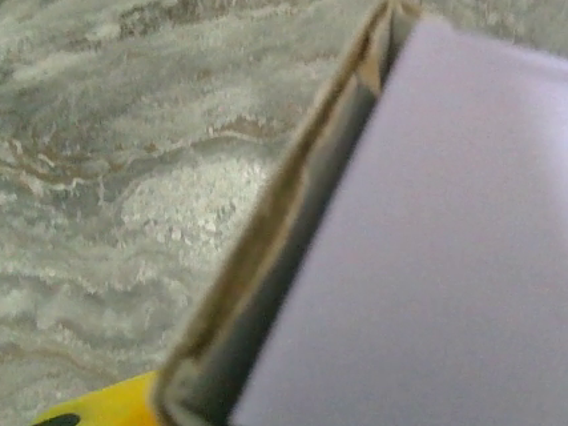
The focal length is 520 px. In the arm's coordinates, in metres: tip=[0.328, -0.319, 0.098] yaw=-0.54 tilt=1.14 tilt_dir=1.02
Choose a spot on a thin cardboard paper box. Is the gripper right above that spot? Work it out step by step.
Thin cardboard paper box: at (559, 368)
Spot straight below the gripper: (350, 365)
Offset right in the image ≈ 0.022 m
Offset up in the image ≈ -0.014 m
Image right, in the arm's axes = (cos(yaw), sin(yaw)) = (cos(-0.54), sin(-0.54)) = (0.858, -0.514)
Image up, in the arm's axes = (-sin(yaw), cos(yaw)) = (0.514, 0.858)
Move = offset right × image right + offset up × image up = 0.022 × (0.858, -0.514) + (-0.014) × (0.514, 0.858) = (0.012, -0.023) m
Goal = tip + move = (0.328, -0.319) + (0.012, -0.023) = (0.340, -0.342) m
Distance to move = √(0.012² + (-0.023)²) = 0.026 m
Lined up (within 0.02 m)? 0.026 ≥ 0.02, so no
